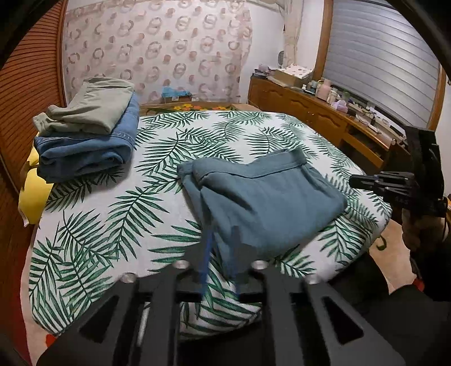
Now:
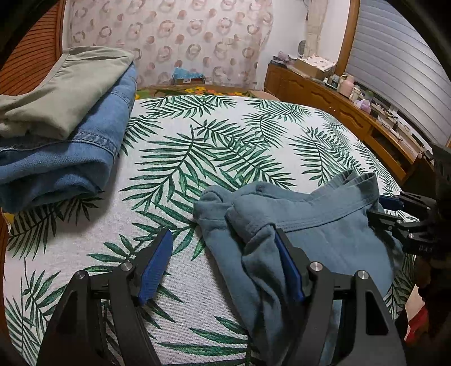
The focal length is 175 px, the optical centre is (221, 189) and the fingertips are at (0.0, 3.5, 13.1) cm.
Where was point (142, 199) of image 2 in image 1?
[148, 170]
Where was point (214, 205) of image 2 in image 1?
[186, 163]
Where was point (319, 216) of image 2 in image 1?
[253, 170]
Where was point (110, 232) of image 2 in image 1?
[129, 186]
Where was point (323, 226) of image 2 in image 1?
[256, 178]
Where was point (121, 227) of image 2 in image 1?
[136, 183]
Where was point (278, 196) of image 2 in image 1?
[224, 161]
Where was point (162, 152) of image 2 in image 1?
[158, 148]
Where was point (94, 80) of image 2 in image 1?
[118, 103]
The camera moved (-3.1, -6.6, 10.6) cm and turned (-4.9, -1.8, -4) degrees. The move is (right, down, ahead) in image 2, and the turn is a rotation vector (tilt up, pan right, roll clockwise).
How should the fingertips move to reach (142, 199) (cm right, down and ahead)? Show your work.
Same point in image 1: (148, 170)
Lens distortion: too large to triangulate
Estimated depth ≈ 14.0 cm
Right of the camera ≈ -6.8 cm
Down from the camera ≈ 0.8 cm
Offset = (right, down, depth) - fingertips = (-6.8, 0.8, 14.0) - (0.0, 3.5, 13.1) = (-6.8, -2.7, 0.9) cm
Is that point where the fingertips would close? no
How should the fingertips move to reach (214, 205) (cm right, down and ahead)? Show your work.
Same point in image 1: (186, 163)
Lens distortion: small
With the camera's turn undone = (186, 163) rotated by (4.9, 1.8, 4) degrees = (194, 145)
Shift in y = 145 - 205 = -60 px
Pixels from centre = 145 - 189 = -44 px
Depth = (focal length * move down - pixels from centre * move ahead) / shift = (175 * (-6.6) - (-44) * 10.6) / (-60) = (-1155 - (-466.4)) / (-60) = -688.6 / (-60) = 11.5 cm
Right of the camera = (x - centre x) * depth / focal length = (214 - 221) * 11.5 / 175 = -0.5 cm
Down from the camera = (y - centre y) * depth / focal length = (205 - 189) * 11.5 / 175 = 1.1 cm
Offset = (right, down, depth) - fingertips = (-0.5, 1.1, 11.5) - (0.0, 3.5, 13.1) = (-0.5, -2.4, -1.6) cm
Is that point where the fingertips would close? no
